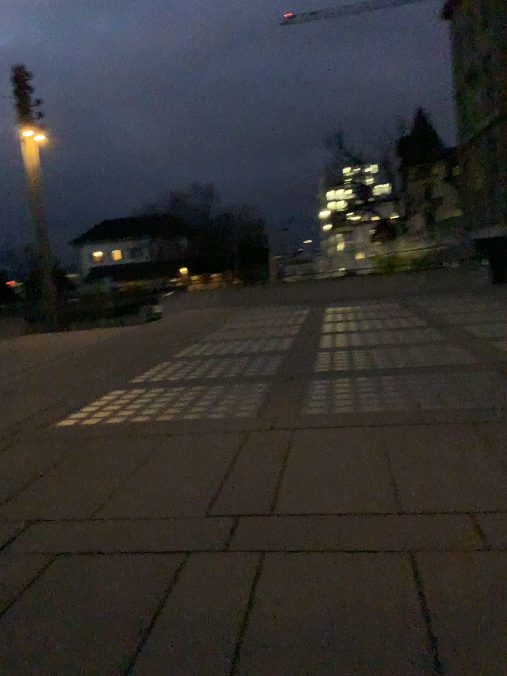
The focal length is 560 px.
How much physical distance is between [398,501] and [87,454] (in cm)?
263

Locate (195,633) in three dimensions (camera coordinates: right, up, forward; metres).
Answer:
(-0.23, -1.22, 2.28)

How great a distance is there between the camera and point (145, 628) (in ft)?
7.67

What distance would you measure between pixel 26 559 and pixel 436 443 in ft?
9.43

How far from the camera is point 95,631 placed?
2.35 m

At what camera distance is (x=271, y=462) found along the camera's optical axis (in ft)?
13.6

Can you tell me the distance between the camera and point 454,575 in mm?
2527

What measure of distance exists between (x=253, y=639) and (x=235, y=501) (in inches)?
51.6

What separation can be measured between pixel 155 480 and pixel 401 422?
2146mm

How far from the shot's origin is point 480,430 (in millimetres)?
4434

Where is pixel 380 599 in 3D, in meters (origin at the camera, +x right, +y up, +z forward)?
(0.55, -1.15, 2.41)

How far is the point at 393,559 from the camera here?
8.86 feet

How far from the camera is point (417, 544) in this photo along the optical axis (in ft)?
9.28

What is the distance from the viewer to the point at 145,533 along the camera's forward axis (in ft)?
10.5

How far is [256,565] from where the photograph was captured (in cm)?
276

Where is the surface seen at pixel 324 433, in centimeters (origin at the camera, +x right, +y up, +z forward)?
(61, -86, 472)
